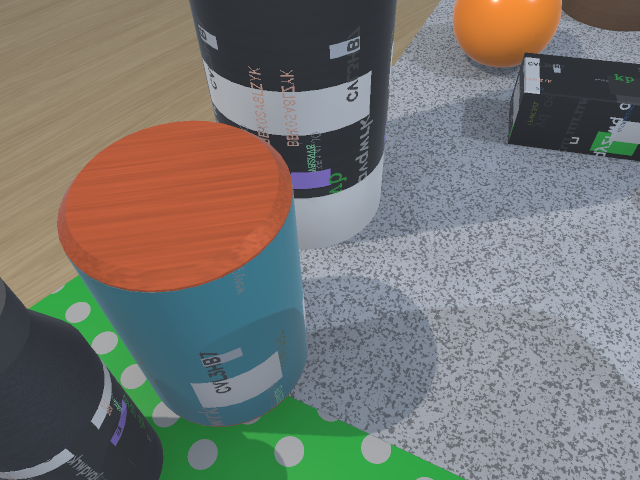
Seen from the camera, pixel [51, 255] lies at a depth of one thousand five hundred twelve millimetres.
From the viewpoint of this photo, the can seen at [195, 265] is one hundred forty-three millimetres away.
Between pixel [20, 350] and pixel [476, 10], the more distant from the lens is pixel [476, 10].
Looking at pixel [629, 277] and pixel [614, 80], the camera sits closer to pixel [629, 277].
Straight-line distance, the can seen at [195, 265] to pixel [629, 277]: two hundred thirty-one millimetres.
